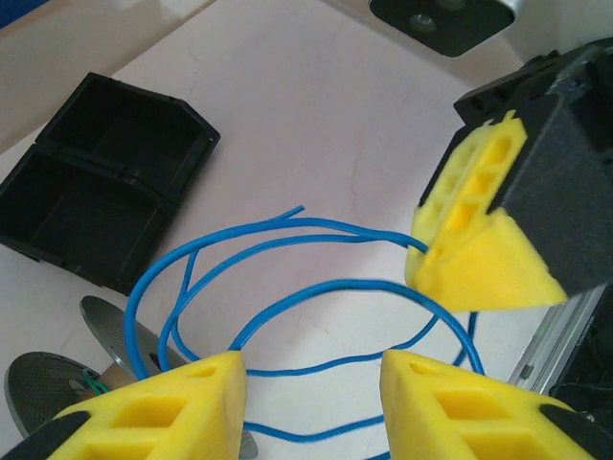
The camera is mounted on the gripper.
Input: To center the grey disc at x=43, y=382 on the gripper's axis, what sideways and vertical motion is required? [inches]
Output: Left: 7.9 inches and down: 6.1 inches.
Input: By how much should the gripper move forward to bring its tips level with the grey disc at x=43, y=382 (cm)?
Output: 13.3 centimeters.
